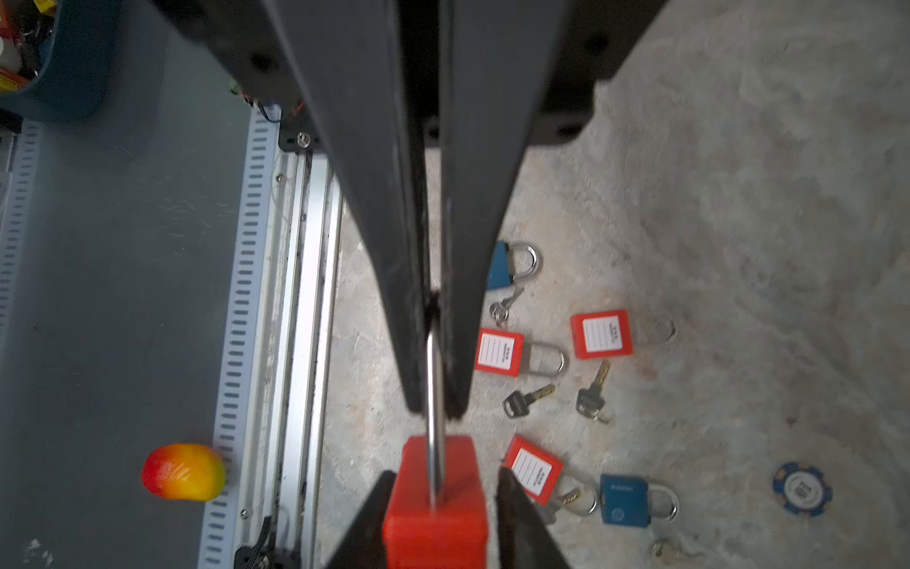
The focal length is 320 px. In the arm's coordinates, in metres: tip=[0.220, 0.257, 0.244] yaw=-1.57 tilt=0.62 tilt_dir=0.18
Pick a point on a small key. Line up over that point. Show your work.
Small key: at (516, 404)
Going straight down, the gripper lands at: (434, 489)
Gap right in the picture: about 0.050 m
Gap up in the picture: about -0.009 m (measured parallel to the ground, though from here the point appears above the landing spot)
Picture right, in the arm's axes = (cos(yaw), sin(yaw)) = (cos(-1.57), sin(-1.57)) = (0.001, -1.000)
Picture up, in the arm's axes = (-sin(yaw), cos(yaw)) = (1.000, 0.001)
Move = gap right * picture right + gap up * picture up = 0.050 * (0.001, -1.000) + (-0.009) * (1.000, 0.001) = (-0.009, -0.050) m
Target = tip + move = (0.220, 0.257) + (-0.009, -0.050) = (0.211, 0.207) m
Distance to move = sqrt((-0.009)^2 + (-0.050)^2) = 0.051 m
Lined up before moving (within 0.02 m)? 0.051 >= 0.02, so no
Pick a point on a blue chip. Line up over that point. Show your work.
Blue chip: at (801, 487)
Going straight down, the gripper lands at: (434, 489)
Gap right in the picture: about 0.281 m
Gap up in the picture: about -0.067 m
Picture right, in the arm's axes = (cos(yaw), sin(yaw)) = (cos(-1.57), sin(-1.57)) = (0.001, -1.000)
Picture up, in the arm's axes = (-sin(yaw), cos(yaw)) = (1.000, 0.001)
Move = gap right * picture right + gap up * picture up = 0.281 * (0.001, -1.000) + (-0.067) * (1.000, 0.001) = (-0.067, -0.281) m
Target = tip + move = (0.220, 0.257) + (-0.067, -0.281) = (0.153, -0.024) m
Distance to move = sqrt((-0.067)^2 + (-0.281)^2) = 0.289 m
Lined up before moving (within 0.02 m)? 0.289 >= 0.02, so no
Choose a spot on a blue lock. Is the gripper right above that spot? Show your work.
Blue lock: at (500, 277)
Going straight down, the gripper lands at: (434, 489)
Gap right in the picture: about 0.037 m
Gap up in the picture: about 0.106 m
Picture right, in the arm's axes = (cos(yaw), sin(yaw)) = (cos(-1.57), sin(-1.57)) = (0.001, -1.000)
Picture up, in the arm's axes = (-sin(yaw), cos(yaw)) = (1.000, 0.001)
Move = gap right * picture right + gap up * picture up = 0.037 * (0.001, -1.000) + 0.106 * (1.000, 0.001) = (0.106, -0.037) m
Target = tip + move = (0.220, 0.257) + (0.106, -0.037) = (0.326, 0.220) m
Distance to move = sqrt(0.106^2 + (-0.037)^2) = 0.112 m
Lined up (within 0.02 m)? 0.112 >= 0.02, so no
